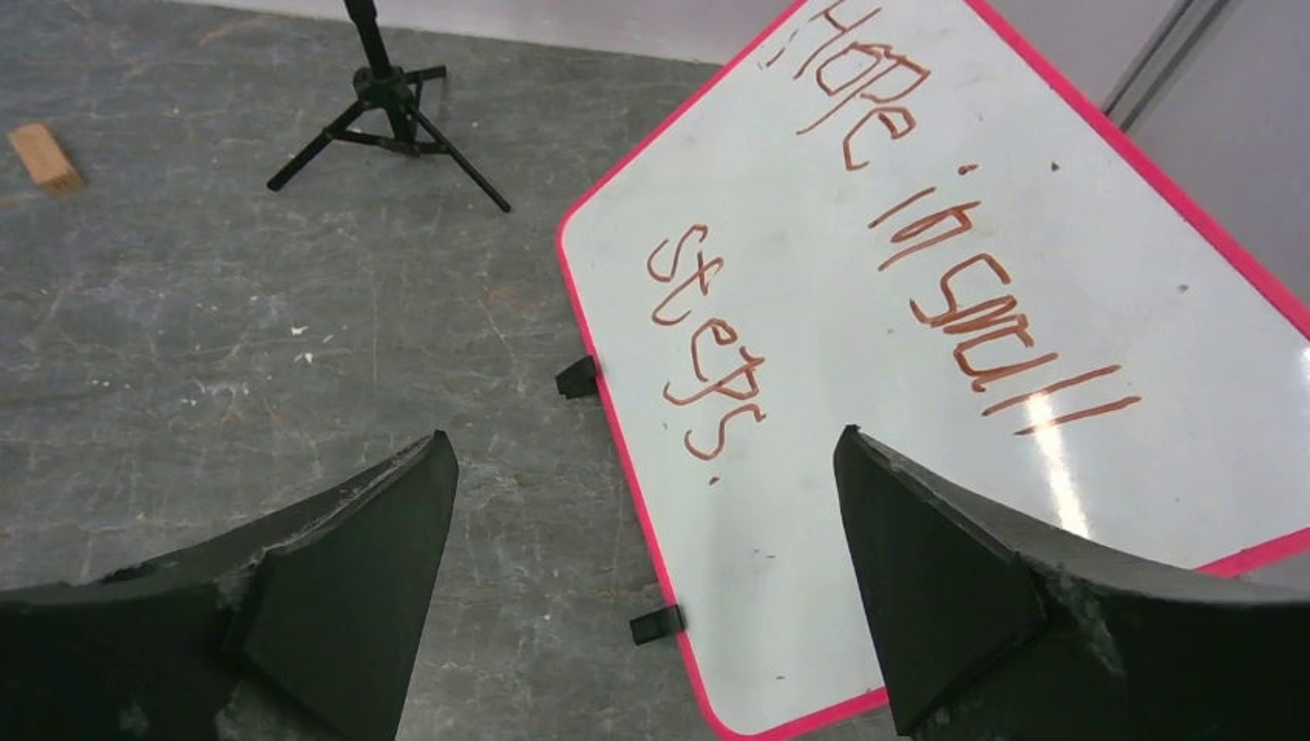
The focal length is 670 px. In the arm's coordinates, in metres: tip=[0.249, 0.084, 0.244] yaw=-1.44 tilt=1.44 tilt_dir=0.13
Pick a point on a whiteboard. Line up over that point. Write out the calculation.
Whiteboard: at (884, 250)
Going straight down, the gripper lands at: (633, 634)
Error right in the picture ~ 0.115 m
Error up in the picture ~ 0.152 m
Picture right, in the arm's axes = (cos(yaw), sin(yaw)) = (cos(-1.44), sin(-1.44)) = (0.130, -0.991)
Picture up, in the arm's axes = (-sin(yaw), cos(yaw)) = (0.991, 0.130)
Move = error right * picture right + error up * picture up = 0.115 * (0.130, -0.991) + 0.152 * (0.991, 0.130) = (0.166, -0.094) m
Target = tip + move = (0.249, 0.084) + (0.166, -0.094) = (0.415, -0.010) m
Length of the move = sqrt(0.166**2 + (-0.094)**2) = 0.191 m
Already lined up (within 0.02 m)? 0.191 >= 0.02, so no
